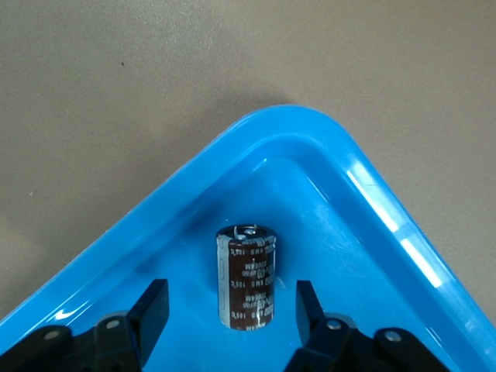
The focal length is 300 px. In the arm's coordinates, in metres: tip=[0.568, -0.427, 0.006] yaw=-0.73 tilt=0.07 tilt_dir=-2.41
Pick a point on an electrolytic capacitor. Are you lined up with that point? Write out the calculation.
Electrolytic capacitor: at (248, 277)
Where the gripper would land: (231, 302)
Gap right in the picture ≈ 0.010 m
Gap up in the picture ≈ 0.025 m
Picture right, in the arm's axes = (cos(yaw), sin(yaw)) = (cos(-0.73), sin(-0.73)) = (0.745, -0.667)
Picture up, in the arm's axes = (-sin(yaw), cos(yaw)) = (0.667, 0.745)
Move = gap right × picture right + gap up × picture up = 0.010 × (0.745, -0.667) + 0.025 × (0.667, 0.745) = (0.024, 0.012) m
Target = tip + move = (0.568, -0.427) + (0.024, 0.012) = (0.592, -0.415) m
Distance to move = √(0.024² + 0.012²) = 0.027 m
Lined up (within 0.02 m)? 0.027 ≥ 0.02, so no
